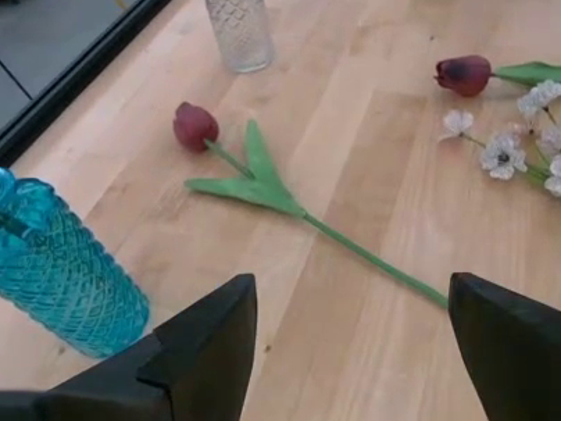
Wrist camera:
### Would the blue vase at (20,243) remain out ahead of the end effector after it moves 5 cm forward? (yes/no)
yes

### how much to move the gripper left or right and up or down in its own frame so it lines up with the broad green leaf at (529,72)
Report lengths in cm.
17.2 to the right / 4.4 up

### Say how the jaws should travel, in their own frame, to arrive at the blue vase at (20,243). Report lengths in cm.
14.3 to the left / 2.5 down / 9.2 forward

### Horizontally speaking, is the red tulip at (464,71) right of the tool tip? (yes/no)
yes

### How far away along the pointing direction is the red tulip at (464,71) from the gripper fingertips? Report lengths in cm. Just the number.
29.8

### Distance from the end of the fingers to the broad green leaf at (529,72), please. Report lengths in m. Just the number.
0.345

